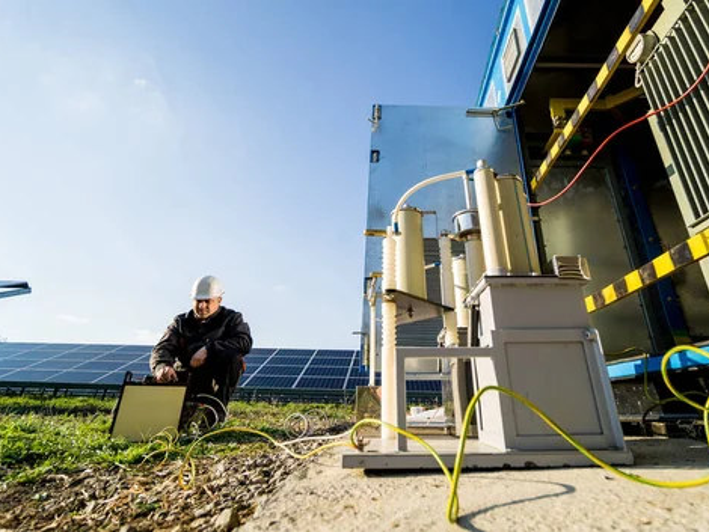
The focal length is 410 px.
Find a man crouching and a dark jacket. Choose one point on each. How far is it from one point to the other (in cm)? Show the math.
Man crouching: pixel (204, 345), depth ≈ 312.3 cm
Dark jacket: pixel (201, 335), depth ≈ 324.8 cm
Gap in the image plane ≈ 10.0 cm
Depth gap = 324.8 - 312.3 = 12.5 cm
Straight-line distance = √(gap in the image plane² + depth gap²) = √(10.0² + 12.5²) = 16.0 cm
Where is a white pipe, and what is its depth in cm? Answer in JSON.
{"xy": [388, 338], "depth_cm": 181.0}
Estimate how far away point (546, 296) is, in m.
1.589
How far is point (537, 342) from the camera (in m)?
1.529
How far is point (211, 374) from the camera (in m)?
3.077
